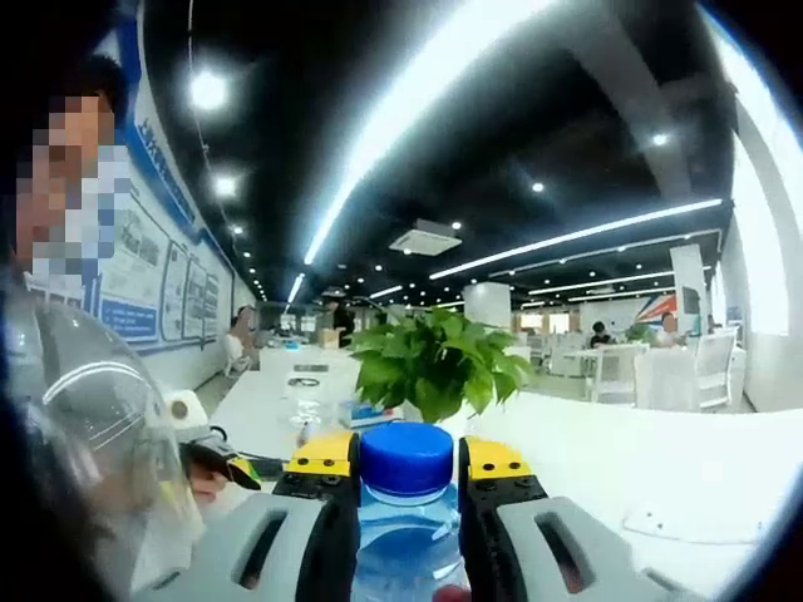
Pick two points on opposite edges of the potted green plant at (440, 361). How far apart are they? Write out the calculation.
Actual size: about 20.0 cm
Edge pixels: (430, 311), (452, 414)
Apparent size = sqrt((452 - 430)^2 + (414 - 311)^2) = 105 px
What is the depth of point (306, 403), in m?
0.862
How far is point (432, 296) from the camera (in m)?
5.515
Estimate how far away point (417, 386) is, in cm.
45.6
